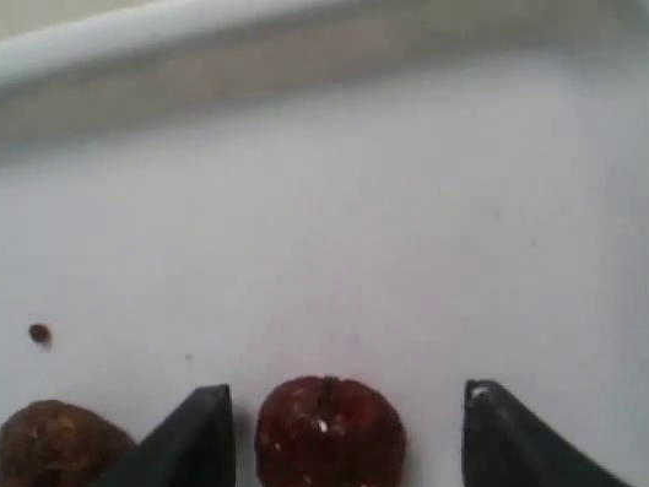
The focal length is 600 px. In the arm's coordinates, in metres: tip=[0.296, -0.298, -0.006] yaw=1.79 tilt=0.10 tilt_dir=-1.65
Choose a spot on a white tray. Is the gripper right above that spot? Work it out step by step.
White tray: at (504, 215)
Spot straight below the gripper: (348, 427)
Gap right in the picture ≈ 0.028 m
Gap up in the picture ≈ 0.042 m
Picture right, in the arm's axes = (cos(yaw), sin(yaw)) = (cos(1.79), sin(1.79)) = (-0.217, 0.976)
Picture up, in the arm's axes = (-sin(yaw), cos(yaw)) = (-0.976, -0.217)
Move = gap right × picture right + gap up × picture up = 0.028 × (-0.217, 0.976) + 0.042 × (-0.976, -0.217) = (-0.047, 0.018) m
Goal = tip + move = (0.296, -0.298) + (-0.047, 0.018) = (0.249, -0.280) m
Distance to move = √((-0.047)² + 0.018²) = 0.050 m
Lined up (within 0.02 m)? 0.050 ≥ 0.02, so no
